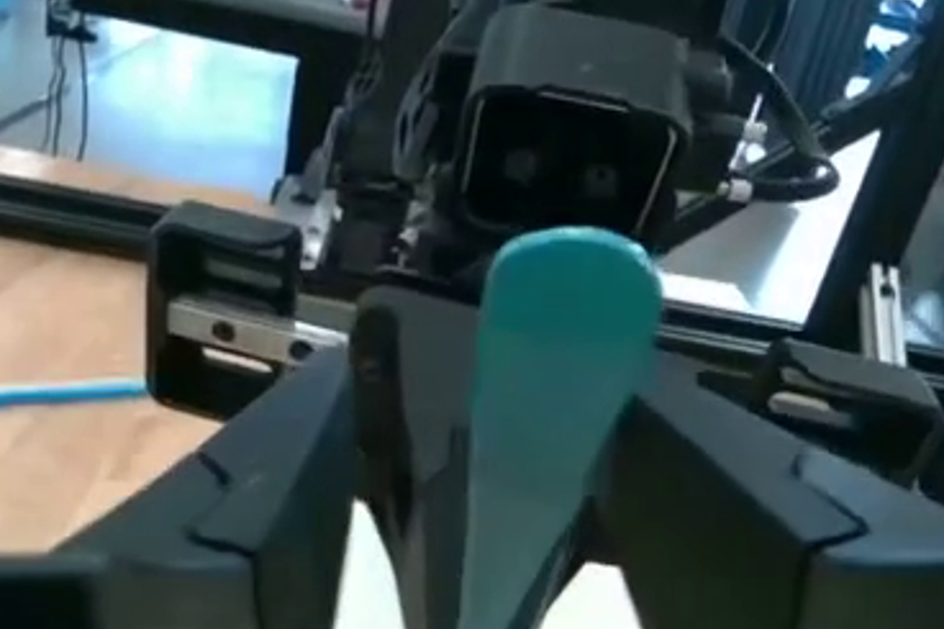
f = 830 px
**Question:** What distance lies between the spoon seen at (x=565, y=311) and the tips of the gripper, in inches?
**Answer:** 1.1 inches

